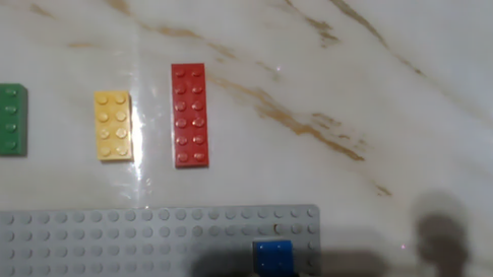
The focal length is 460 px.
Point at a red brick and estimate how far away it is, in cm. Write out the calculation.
Pixel: (190, 99)
Edge pixels: (187, 64), (191, 167)
Apparent size = √((191 − 187)² + (167 − 64)²) = 103 px
Actual size ≈ 4.8 cm
Distance from the camera = focal length × actual size ÷ apparent size = 460 × 4.8 ÷ 103 = 21.4 cm
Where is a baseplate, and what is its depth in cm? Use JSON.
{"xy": [18, 274], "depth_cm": 21.4}
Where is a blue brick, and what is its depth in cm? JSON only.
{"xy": [274, 260], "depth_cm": 19.6}
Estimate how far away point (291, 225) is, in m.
0.222
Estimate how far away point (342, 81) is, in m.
0.228
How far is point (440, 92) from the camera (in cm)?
23.0
